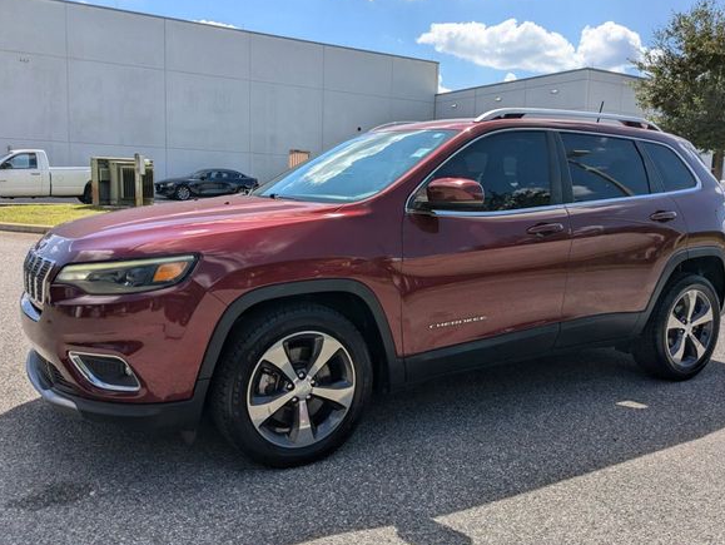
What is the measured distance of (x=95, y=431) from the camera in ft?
11.6

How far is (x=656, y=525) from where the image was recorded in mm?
2736

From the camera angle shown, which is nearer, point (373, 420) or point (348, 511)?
point (348, 511)

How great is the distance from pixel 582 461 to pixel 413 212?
1557 millimetres

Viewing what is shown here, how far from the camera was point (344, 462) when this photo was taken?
3.25 m

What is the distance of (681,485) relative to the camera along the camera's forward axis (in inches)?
122

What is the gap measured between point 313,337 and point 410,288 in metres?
0.56

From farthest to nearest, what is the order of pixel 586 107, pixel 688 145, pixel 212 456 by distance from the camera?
pixel 586 107 > pixel 688 145 > pixel 212 456

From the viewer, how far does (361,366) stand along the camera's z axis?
3269 millimetres

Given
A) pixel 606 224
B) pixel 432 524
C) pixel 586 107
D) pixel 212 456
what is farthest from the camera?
pixel 586 107

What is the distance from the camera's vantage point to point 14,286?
735 cm

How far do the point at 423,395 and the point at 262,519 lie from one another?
1.73m

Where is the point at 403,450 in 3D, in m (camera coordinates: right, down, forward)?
(0.22, 0.94, 3.41)

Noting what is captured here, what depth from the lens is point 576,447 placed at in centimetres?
348

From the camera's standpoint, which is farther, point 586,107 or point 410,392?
point 586,107

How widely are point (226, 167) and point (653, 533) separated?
31.9m

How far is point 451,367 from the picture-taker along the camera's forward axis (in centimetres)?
356

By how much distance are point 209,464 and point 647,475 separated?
2171mm

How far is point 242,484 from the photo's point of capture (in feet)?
9.90

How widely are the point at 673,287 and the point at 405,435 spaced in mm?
2331

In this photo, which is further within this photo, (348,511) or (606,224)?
(606,224)

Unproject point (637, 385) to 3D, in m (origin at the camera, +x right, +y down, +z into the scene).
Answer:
(1.96, 0.80, 4.55)

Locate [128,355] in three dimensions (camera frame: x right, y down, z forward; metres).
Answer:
(-1.00, 0.35, 2.77)
